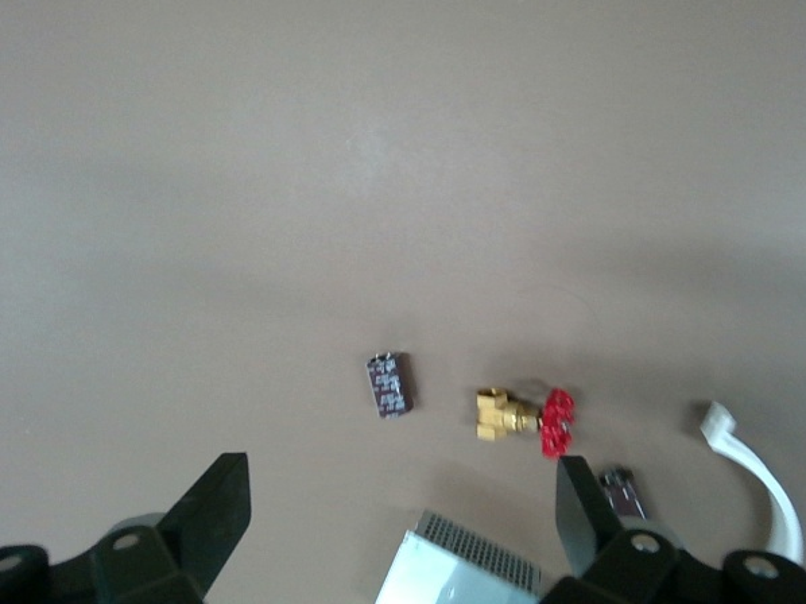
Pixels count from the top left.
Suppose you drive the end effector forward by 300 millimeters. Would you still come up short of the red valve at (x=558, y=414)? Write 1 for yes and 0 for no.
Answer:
0
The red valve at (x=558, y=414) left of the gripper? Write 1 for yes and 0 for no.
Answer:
0
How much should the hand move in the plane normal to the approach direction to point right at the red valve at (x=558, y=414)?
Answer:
right 98 millimeters / down 48 millimeters
